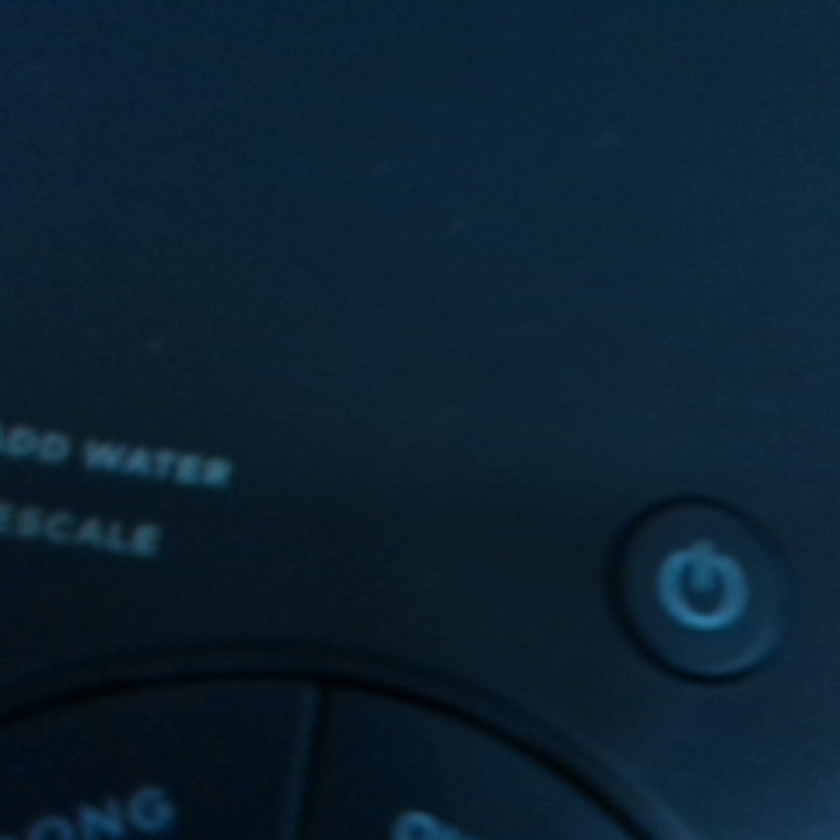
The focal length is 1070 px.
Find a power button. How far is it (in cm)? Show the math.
Position in the image: (705, 600)
Edges: (701, 502), (701, 677)
Span in the image = 677 - 502 = 175 px
True span ≈ 1.2 cm
Distance from the camera = focal length * true span / span in the image = 1070 * 1.2 / 175 = 7.3 cm
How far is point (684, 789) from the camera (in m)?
0.067
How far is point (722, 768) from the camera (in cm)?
6.8
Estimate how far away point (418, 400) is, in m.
0.072
